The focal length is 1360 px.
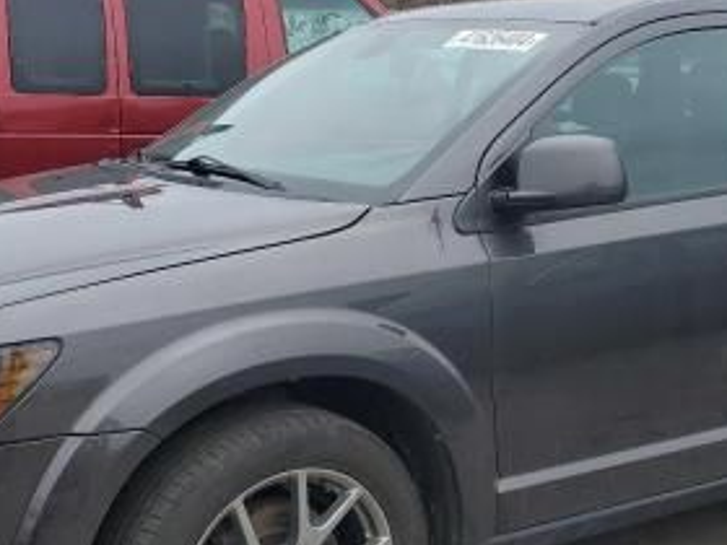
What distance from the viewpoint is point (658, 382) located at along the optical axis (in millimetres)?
3455

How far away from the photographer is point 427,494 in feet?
10.7

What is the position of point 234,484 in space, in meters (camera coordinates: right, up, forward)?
(-0.26, -0.44, 2.87)

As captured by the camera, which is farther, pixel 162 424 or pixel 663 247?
pixel 663 247

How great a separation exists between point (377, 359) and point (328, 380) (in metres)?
0.14

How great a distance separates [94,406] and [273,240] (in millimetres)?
562

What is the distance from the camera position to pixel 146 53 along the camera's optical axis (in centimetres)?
655

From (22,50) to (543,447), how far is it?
3.81 meters

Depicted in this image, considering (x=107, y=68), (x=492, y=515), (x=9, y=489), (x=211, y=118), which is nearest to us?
(x=9, y=489)

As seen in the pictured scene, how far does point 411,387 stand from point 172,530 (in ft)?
2.01

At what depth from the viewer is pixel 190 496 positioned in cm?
282

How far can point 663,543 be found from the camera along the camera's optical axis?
4.18 meters

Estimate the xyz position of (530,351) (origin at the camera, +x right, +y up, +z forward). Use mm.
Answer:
(402, -190, 3239)

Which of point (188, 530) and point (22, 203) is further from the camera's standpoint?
point (22, 203)

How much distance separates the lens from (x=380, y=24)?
4.24 m

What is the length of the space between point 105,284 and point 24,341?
0.21 meters

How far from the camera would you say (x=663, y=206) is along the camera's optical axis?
3.50 metres

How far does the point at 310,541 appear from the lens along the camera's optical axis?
300 cm

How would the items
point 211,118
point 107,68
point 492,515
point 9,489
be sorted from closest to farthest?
point 9,489
point 492,515
point 211,118
point 107,68

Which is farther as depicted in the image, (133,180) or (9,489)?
(133,180)

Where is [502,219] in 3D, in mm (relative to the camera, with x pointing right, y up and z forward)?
(333, 128, 3235)

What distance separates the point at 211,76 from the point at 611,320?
381 cm

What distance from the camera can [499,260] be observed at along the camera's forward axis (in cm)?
320
